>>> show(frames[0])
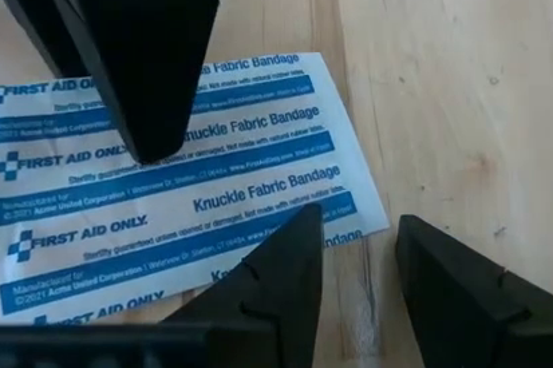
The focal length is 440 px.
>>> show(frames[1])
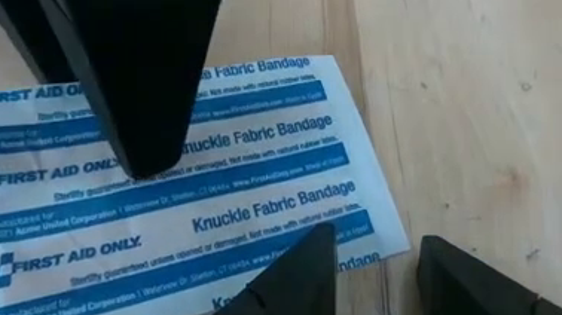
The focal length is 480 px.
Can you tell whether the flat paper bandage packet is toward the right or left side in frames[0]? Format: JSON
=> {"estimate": "left"}
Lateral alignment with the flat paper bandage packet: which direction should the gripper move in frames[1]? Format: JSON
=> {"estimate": "left"}
